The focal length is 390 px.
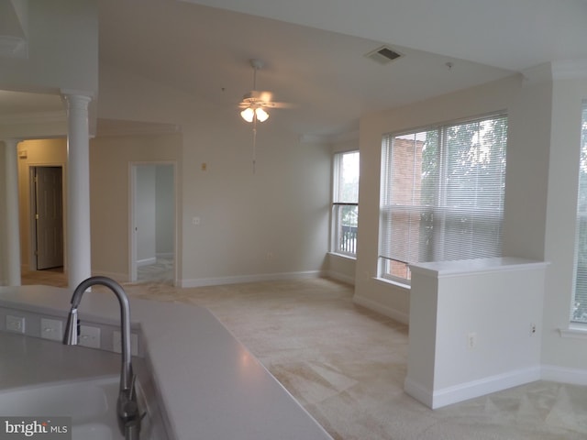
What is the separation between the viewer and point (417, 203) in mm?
4621

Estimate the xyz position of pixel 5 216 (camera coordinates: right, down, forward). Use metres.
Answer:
(-4.22, -0.05, 5.73)

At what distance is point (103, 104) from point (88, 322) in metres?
4.85

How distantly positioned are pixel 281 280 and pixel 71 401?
5.81m

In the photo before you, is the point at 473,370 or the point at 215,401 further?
the point at 473,370

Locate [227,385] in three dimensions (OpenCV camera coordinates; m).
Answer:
(-0.18, 0.44, 1.04)

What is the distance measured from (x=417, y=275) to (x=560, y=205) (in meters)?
1.38

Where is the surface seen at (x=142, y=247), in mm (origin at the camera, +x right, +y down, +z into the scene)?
(-3126, 580, 8102)

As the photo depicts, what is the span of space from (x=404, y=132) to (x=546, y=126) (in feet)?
5.63

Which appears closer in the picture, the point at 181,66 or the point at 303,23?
the point at 303,23

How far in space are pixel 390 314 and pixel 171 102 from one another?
14.7 feet

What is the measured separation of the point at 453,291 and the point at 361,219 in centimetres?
268

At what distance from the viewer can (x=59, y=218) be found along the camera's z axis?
7.95 meters

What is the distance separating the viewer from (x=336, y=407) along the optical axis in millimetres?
2832

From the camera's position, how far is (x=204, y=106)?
20.7 feet

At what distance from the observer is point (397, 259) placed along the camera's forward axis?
4.94m

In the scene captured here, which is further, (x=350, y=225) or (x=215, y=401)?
(x=350, y=225)

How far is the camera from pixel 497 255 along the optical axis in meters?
3.72

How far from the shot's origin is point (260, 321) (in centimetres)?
478

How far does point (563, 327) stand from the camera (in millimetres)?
3273

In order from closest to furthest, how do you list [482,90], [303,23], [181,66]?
[303,23] < [482,90] < [181,66]

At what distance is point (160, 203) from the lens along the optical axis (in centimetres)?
912

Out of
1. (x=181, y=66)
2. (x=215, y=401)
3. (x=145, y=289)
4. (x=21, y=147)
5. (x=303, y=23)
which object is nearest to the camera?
(x=215, y=401)
